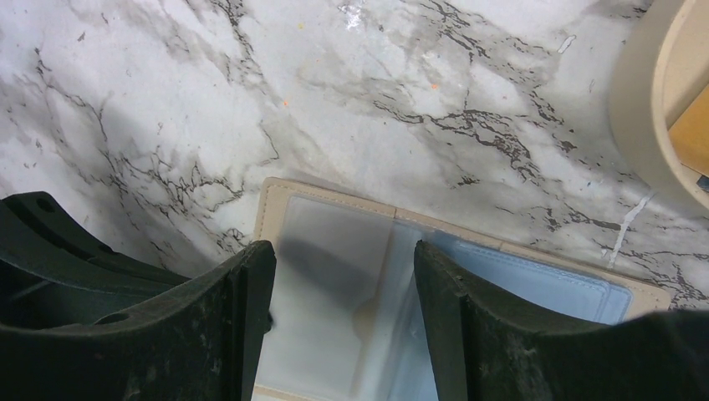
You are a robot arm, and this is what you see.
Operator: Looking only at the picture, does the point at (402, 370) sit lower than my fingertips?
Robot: yes
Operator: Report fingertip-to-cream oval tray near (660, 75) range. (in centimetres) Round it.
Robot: 11 centimetres
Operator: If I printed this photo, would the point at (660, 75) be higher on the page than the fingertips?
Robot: yes
